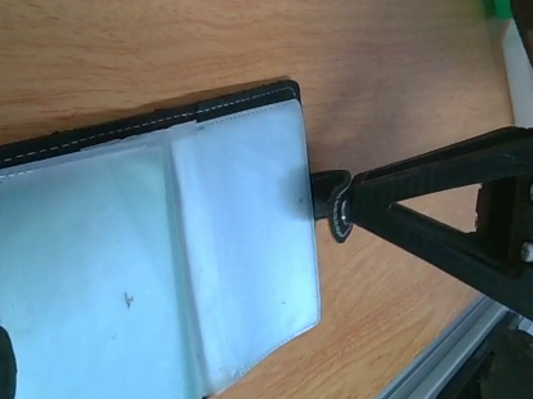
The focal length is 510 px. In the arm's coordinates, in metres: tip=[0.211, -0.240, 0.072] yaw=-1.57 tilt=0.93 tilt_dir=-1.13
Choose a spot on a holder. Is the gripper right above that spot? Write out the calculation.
Holder: pixel (121, 260)
Going straight down, the gripper lands at: (90, 294)
Offset right in the picture ≈ 0.010 m
Offset up in the picture ≈ 0.007 m
Picture right, in the arm's axes = (cos(yaw), sin(yaw)) = (cos(-1.57), sin(-1.57)) = (0.001, -1.000)
Picture up, in the arm's axes = (-sin(yaw), cos(yaw)) = (1.000, 0.001)
Move = offset right × picture right + offset up × picture up = 0.010 × (0.001, -1.000) + 0.007 × (1.000, 0.001) = (0.007, -0.010) m
New position = tip + move = (0.211, -0.240) + (0.007, -0.010) = (0.218, -0.250) m
Length of the move = √(0.007² + (-0.010)²) = 0.012 m
Lined up (within 0.02 m)? 0.012 < 0.02, so yes
